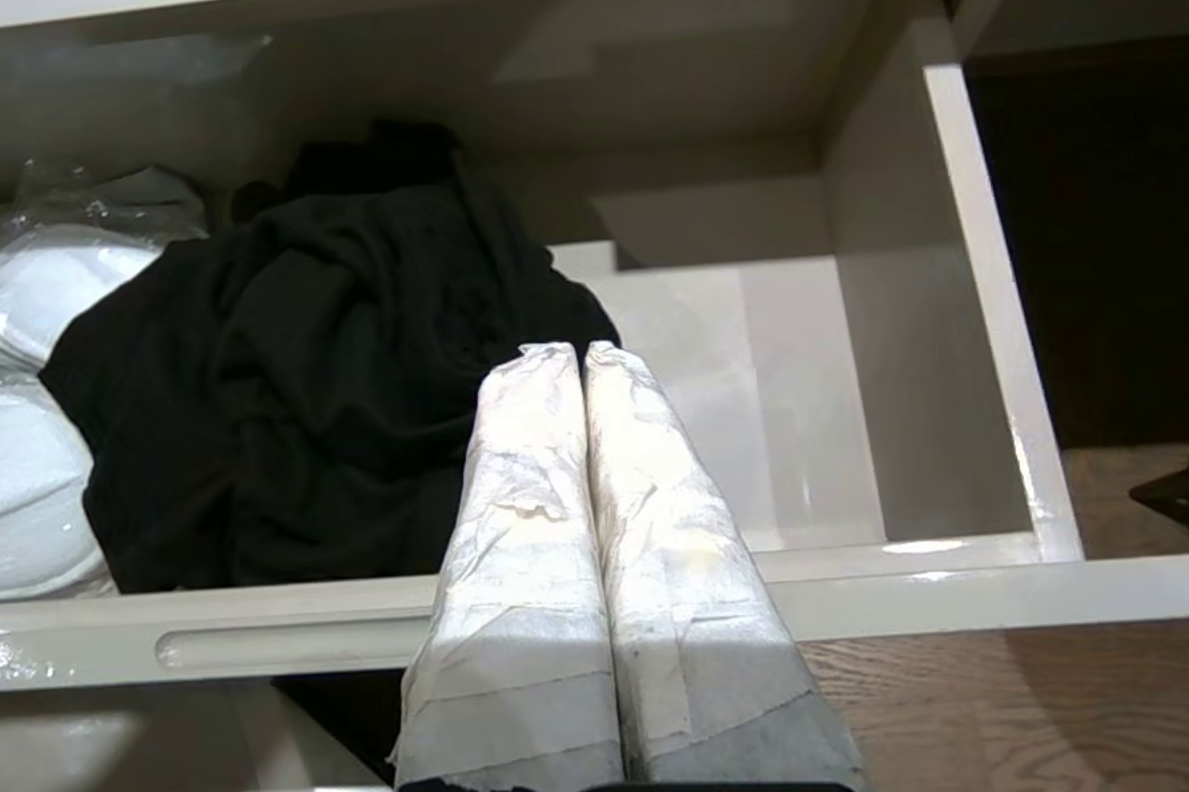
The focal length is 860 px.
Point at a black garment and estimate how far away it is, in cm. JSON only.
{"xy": [288, 396], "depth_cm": 35.1}
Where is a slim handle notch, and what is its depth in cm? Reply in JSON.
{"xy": [276, 643], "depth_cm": 26.8}
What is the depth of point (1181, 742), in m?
0.785
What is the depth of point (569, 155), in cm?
53.5
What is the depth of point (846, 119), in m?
0.463
